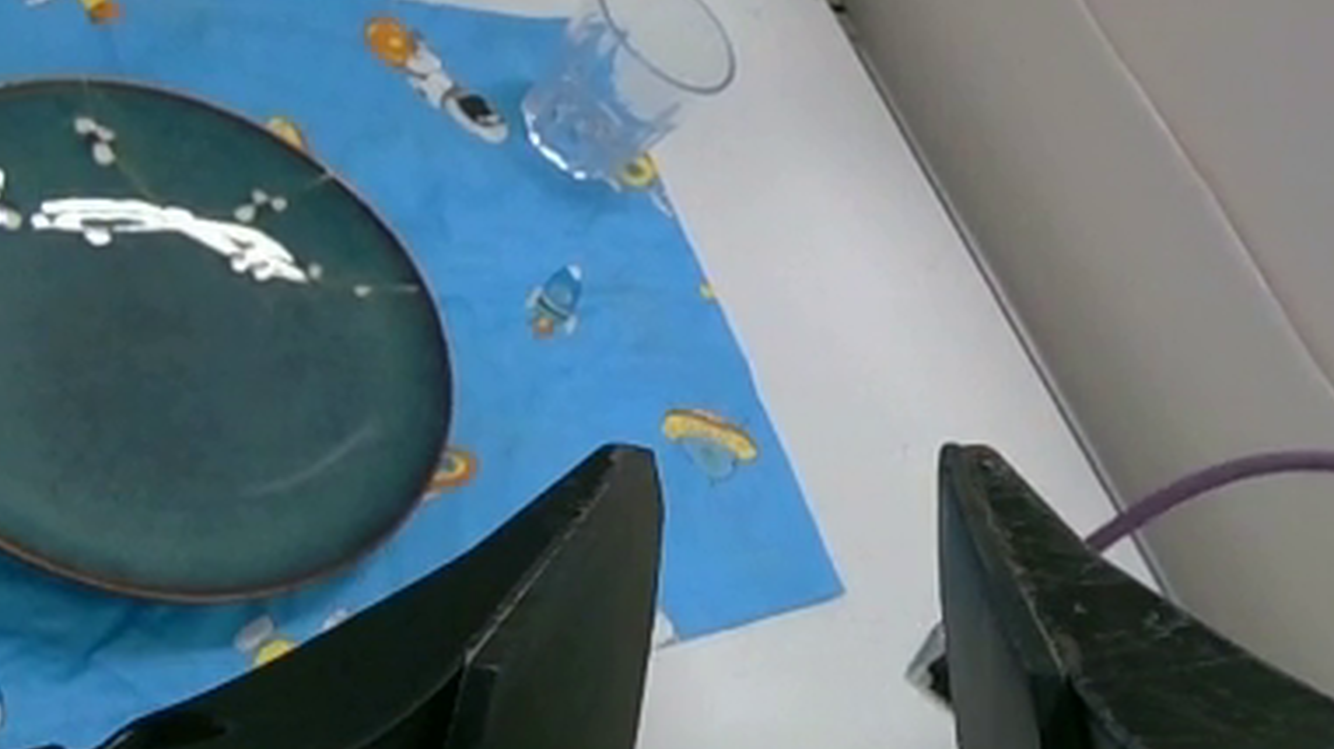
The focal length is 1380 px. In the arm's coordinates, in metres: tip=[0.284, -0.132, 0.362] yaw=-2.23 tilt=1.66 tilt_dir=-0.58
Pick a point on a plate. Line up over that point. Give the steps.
Plate: at (120, 330)
Spot straight below the gripper: below the image
Offset right in the image ≈ -0.050 m
Offset up in the image ≈ 0.254 m
Image right, in the arm's axes = (cos(yaw), sin(yaw)) = (cos(-2.23), sin(-2.23)) = (-0.612, -0.790)
Image up, in the arm's axes = (-sin(yaw), cos(yaw)) = (0.790, -0.612)
Move = offset right · image right + offset up · image up = -0.050 · (-0.612, -0.790) + 0.254 · (0.790, -0.612) = (0.231, -0.116) m
Target = tip + move = (0.284, -0.132) + (0.231, -0.116) = (0.515, -0.248) m
Length of the move = √(0.231² + (-0.116)²) = 0.258 m
Lined up before the move (within 0.02 m)? 0.258 ≥ 0.02, so no
